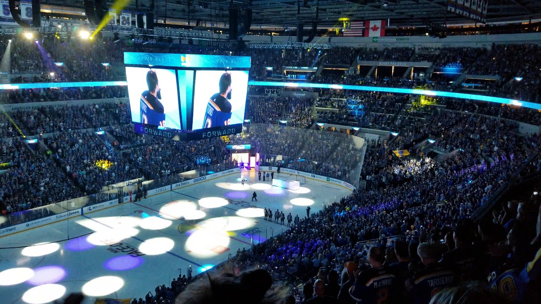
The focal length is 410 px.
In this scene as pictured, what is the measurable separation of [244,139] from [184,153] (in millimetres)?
5798

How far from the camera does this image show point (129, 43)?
2233 cm

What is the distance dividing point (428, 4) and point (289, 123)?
19.0 m

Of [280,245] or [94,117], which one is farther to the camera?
[94,117]

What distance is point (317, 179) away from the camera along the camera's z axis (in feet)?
111

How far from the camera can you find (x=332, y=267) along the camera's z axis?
1226 centimetres

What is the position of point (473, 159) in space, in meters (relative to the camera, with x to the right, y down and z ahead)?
(11.93, 0.44, 24.14)

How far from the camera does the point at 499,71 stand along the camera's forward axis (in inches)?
1281

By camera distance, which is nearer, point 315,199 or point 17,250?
point 17,250

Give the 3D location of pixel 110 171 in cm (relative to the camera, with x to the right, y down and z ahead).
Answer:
(-1097, 135, 2820)

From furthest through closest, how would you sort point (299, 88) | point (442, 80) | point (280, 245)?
point (299, 88), point (442, 80), point (280, 245)

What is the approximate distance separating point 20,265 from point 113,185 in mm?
9207

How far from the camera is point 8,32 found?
21.9m

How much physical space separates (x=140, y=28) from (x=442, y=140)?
21.6 meters

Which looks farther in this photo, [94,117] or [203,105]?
[94,117]

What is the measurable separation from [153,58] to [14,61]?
17553 millimetres

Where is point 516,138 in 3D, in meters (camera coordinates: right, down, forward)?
(14.92, -0.81, 24.86)

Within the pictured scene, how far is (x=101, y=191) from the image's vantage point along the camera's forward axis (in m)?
25.4

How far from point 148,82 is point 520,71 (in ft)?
86.2

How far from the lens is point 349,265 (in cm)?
432

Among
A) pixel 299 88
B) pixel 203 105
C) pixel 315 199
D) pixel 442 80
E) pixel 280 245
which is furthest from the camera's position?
pixel 299 88

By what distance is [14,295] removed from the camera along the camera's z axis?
14719 mm

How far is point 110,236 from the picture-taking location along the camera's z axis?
20766 mm
